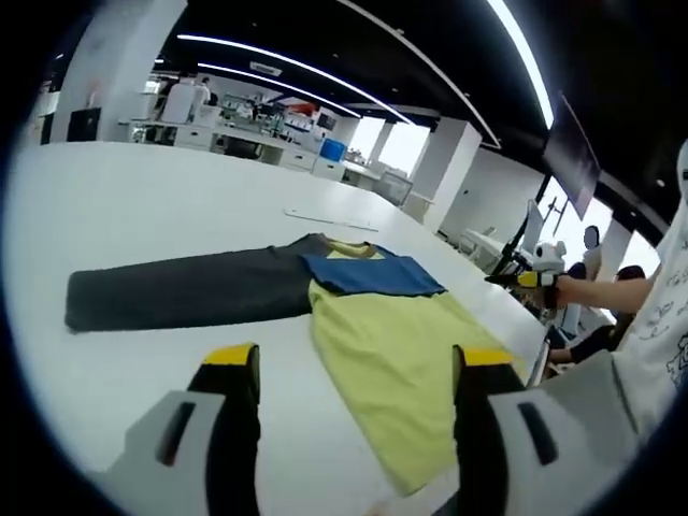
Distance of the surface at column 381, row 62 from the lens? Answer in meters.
3.055 m
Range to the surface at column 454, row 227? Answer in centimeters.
503.1 cm
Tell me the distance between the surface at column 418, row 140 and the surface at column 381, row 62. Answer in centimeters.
253.5 cm
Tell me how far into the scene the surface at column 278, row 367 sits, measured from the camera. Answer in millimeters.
183 mm
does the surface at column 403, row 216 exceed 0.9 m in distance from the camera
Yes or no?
Yes
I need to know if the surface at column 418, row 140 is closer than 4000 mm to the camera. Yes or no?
No
